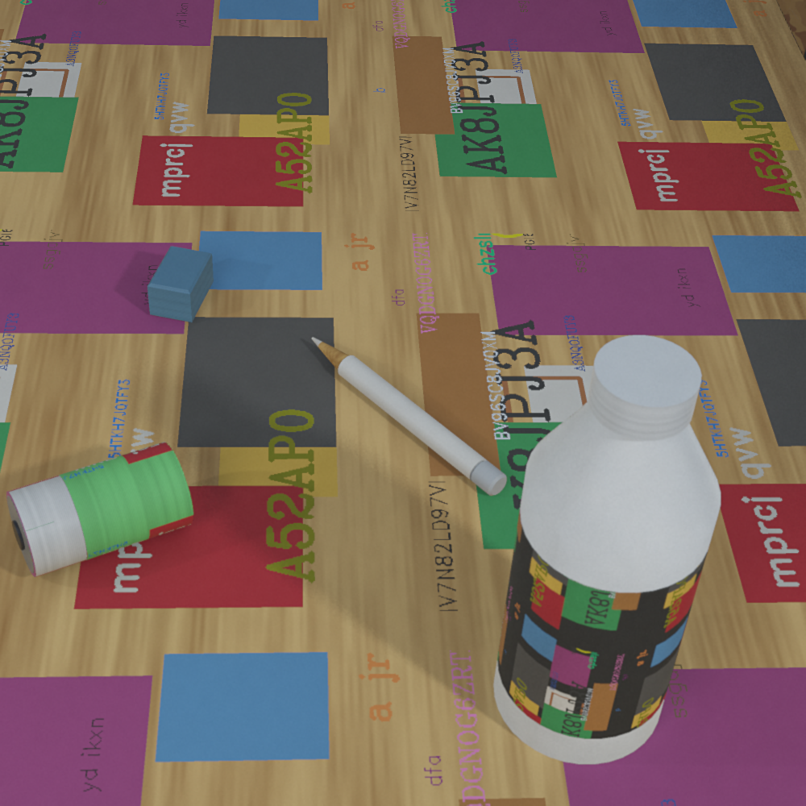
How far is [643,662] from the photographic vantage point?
45.4 centimetres

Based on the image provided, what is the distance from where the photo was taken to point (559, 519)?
1.384ft

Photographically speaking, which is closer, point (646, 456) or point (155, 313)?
point (646, 456)

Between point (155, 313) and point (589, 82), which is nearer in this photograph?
point (155, 313)

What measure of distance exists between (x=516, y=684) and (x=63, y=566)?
0.172 meters

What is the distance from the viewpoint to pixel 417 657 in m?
0.518

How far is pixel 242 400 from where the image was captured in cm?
61.0

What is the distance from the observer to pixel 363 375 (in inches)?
24.04

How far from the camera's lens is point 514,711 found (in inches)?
19.29

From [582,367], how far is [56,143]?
0.301 meters

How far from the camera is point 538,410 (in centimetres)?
61.4

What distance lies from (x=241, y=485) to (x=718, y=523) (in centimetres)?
18.9

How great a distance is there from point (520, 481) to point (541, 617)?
13.8cm

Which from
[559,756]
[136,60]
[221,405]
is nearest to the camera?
[559,756]

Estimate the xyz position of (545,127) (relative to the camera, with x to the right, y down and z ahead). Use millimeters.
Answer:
(76, -147, 774)

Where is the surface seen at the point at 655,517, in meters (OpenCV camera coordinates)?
(0.072, 0.033, 0.414)

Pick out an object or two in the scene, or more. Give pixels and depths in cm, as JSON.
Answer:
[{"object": "bottle", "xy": [607, 558], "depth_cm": 41.8}, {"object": "pen", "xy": [416, 420], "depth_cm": 59.3}]

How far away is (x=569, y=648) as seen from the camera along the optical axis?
17.71 inches
